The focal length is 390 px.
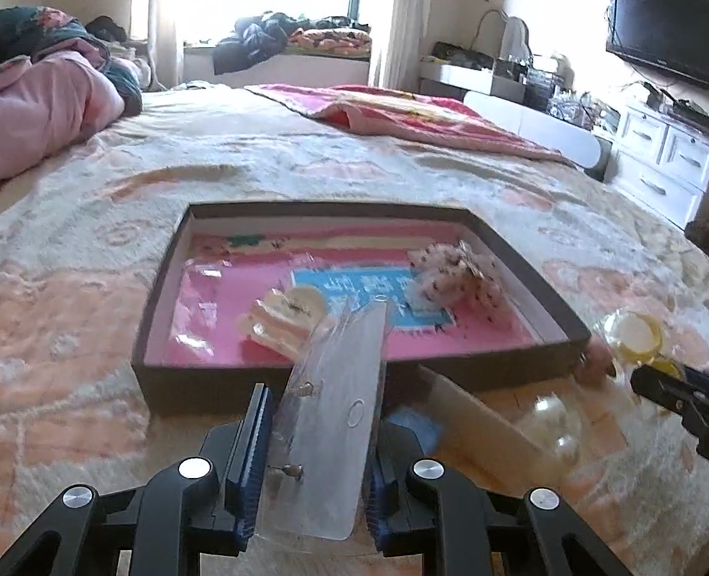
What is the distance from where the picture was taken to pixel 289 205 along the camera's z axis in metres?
0.380

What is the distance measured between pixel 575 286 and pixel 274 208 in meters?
0.344

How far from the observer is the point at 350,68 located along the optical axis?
103.47 inches

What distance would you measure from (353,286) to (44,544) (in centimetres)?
28.9

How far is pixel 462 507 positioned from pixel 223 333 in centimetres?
22.0

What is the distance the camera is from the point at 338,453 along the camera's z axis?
9.7cm

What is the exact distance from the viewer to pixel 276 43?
2353 millimetres

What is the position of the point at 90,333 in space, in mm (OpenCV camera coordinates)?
(-192, 32, 234)

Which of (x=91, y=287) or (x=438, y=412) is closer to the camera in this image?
(x=438, y=412)

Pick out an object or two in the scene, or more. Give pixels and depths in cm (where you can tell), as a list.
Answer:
- spotted bow (461, 274): 31.2 cm
- pink blanket (404, 117)
- wall television (671, 32)
- shallow dark box (215, 383): 18.5 cm

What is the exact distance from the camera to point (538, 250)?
1.516ft

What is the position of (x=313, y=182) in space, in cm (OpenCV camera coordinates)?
(-5.6, -15.1, 53.8)

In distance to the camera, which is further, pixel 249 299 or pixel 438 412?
pixel 249 299

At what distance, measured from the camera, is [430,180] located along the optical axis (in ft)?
2.067

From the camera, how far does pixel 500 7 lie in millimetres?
2286

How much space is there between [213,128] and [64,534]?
898 millimetres

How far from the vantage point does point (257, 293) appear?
298 millimetres

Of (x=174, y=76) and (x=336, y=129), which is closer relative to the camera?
(x=336, y=129)
